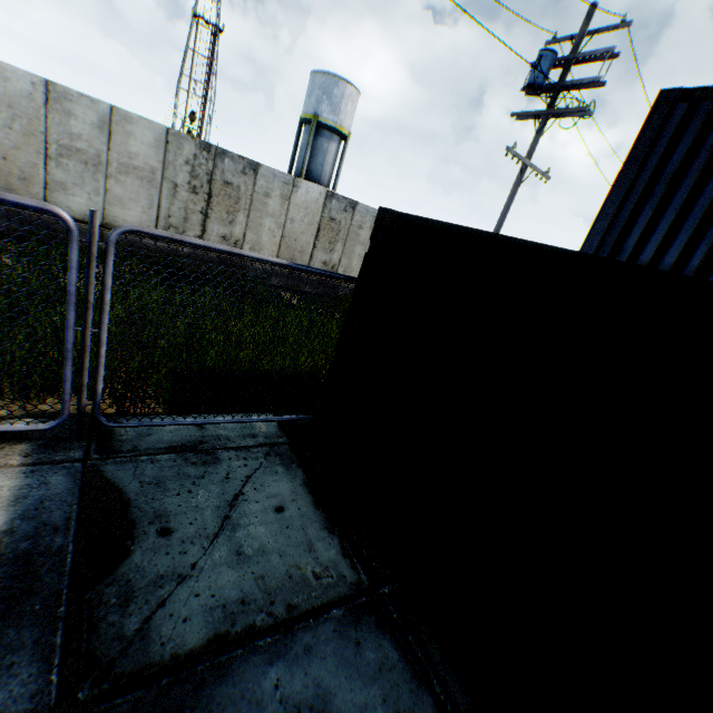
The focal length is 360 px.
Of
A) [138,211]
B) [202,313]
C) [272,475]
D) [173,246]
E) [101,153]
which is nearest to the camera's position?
[272,475]

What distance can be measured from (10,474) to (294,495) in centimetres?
242

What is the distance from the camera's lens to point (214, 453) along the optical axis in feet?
13.0

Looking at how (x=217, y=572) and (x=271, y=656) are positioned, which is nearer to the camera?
(x=271, y=656)

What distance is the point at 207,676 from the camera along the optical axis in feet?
7.10

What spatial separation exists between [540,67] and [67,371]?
1256 cm

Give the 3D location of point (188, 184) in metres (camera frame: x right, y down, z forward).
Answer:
(-4.79, -4.92, 10.20)

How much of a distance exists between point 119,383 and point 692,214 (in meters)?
8.14

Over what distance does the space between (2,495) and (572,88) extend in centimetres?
1383

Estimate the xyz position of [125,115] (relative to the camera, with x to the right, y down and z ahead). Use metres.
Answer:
(-5.78, -6.03, 8.91)

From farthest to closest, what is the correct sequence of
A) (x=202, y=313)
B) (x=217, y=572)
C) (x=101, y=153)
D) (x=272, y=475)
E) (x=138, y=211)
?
(x=138, y=211)
(x=101, y=153)
(x=202, y=313)
(x=272, y=475)
(x=217, y=572)

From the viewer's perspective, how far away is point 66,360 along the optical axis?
3.17m

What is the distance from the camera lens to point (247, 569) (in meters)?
2.86

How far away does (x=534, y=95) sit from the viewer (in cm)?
1055

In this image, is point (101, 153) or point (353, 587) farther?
point (101, 153)

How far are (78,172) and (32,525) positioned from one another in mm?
9724

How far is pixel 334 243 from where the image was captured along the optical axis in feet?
43.5

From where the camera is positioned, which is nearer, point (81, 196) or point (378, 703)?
point (378, 703)

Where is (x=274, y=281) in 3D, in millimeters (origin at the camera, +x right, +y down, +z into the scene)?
(-2918, -2680, 12703)

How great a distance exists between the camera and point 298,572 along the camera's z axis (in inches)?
117

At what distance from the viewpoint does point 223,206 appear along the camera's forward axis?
35.7 feet

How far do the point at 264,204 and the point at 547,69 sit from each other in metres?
8.82

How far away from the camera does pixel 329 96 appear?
26984 mm
